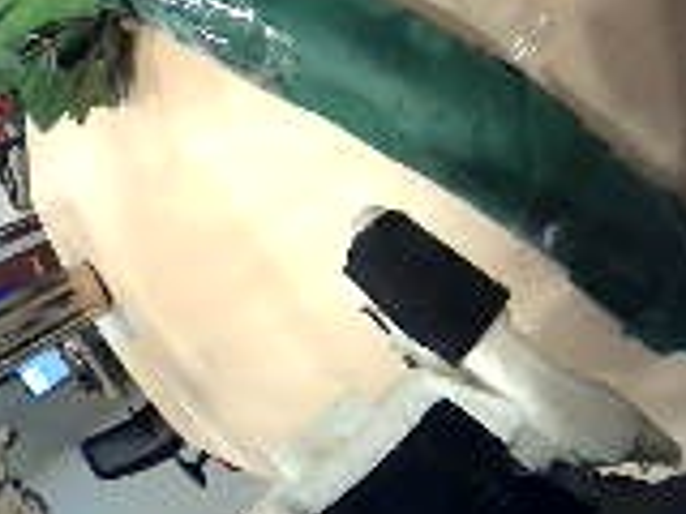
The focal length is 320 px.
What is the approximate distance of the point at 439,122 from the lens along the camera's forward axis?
0.242 ft

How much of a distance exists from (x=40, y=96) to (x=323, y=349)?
9.36 inches

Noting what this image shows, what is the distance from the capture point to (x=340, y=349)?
0.217 metres

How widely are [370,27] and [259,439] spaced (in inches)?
18.68

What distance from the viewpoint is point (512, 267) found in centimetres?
13.3

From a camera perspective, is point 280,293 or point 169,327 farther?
point 169,327

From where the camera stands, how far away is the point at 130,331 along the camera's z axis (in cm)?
52.1

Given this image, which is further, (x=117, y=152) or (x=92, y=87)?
(x=117, y=152)

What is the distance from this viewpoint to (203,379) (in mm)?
405

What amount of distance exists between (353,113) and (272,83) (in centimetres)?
2.7

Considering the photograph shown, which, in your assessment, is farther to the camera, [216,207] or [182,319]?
[182,319]

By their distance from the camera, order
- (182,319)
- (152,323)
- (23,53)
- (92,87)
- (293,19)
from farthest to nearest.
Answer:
(152,323)
(182,319)
(92,87)
(23,53)
(293,19)

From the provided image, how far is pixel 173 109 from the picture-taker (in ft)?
0.586

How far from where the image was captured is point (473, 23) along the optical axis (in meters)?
0.088

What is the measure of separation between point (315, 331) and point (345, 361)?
1.12 inches

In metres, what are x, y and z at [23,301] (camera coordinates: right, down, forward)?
(-0.487, 0.115, 0.373)

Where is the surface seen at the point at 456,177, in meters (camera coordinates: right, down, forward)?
(0.031, -0.020, 0.084)

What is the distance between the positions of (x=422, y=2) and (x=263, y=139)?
0.337ft

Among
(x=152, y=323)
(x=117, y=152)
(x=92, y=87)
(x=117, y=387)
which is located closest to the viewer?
(x=92, y=87)

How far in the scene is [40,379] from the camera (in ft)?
5.368

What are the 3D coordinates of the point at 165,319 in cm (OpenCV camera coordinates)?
(-21.3, 8.8, 37.3)

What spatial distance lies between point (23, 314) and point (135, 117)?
0.425 metres

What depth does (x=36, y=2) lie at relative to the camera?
0.216ft
